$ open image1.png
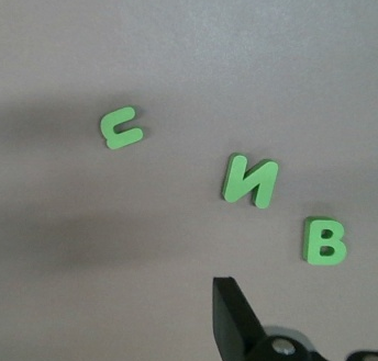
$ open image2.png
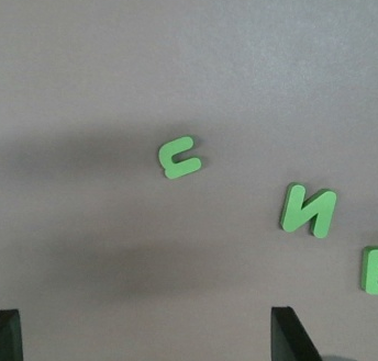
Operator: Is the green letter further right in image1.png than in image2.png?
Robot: no
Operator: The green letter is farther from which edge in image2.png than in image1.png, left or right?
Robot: left
